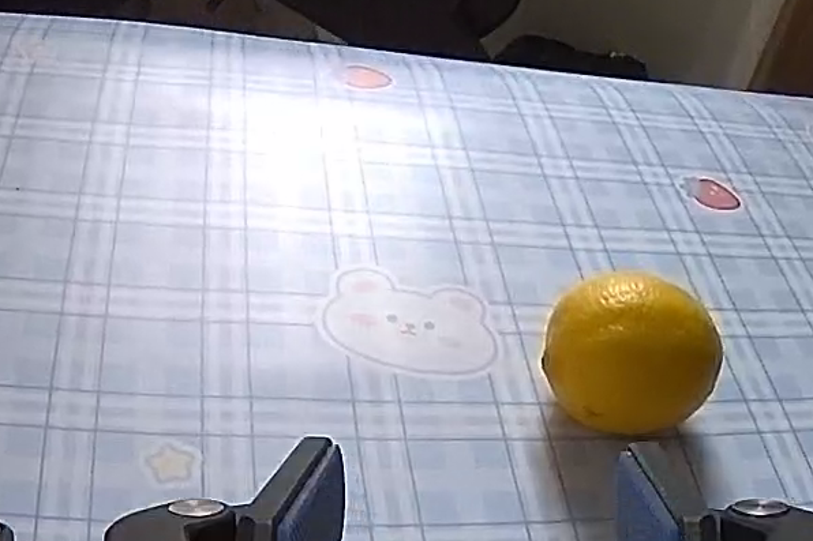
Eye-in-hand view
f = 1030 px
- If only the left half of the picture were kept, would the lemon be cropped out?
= yes
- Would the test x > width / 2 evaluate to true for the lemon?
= yes
